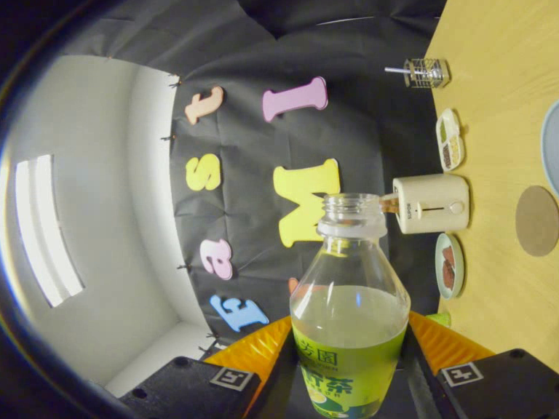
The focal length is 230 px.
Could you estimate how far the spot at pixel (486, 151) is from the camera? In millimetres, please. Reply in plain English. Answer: 311 mm or so.
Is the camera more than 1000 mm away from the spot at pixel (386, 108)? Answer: nope
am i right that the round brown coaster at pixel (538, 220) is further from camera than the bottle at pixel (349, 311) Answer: yep
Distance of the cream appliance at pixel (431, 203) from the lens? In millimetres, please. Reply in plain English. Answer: Around 408 mm.
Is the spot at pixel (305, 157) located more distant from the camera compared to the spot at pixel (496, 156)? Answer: yep
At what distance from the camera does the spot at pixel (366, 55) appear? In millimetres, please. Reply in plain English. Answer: Its depth is about 642 mm.
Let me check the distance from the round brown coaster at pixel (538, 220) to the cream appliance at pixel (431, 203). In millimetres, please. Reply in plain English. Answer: The distance is about 250 mm.
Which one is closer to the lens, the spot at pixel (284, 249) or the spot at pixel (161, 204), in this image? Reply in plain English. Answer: The spot at pixel (284, 249), I think.
